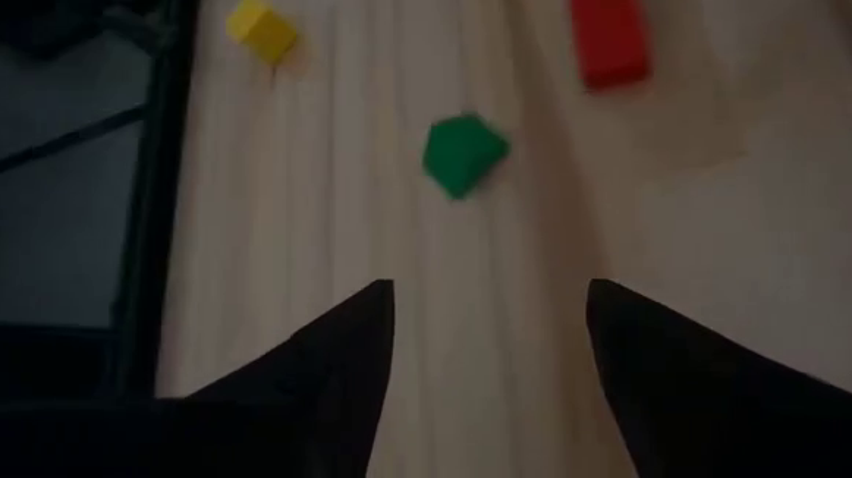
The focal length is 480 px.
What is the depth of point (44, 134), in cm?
219.1
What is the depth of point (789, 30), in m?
0.200
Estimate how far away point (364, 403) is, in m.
0.081
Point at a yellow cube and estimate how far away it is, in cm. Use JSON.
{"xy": [261, 27], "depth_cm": 31.0}
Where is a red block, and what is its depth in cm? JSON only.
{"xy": [606, 22], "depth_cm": 21.9}
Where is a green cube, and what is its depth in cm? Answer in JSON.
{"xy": [462, 156], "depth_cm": 23.7}
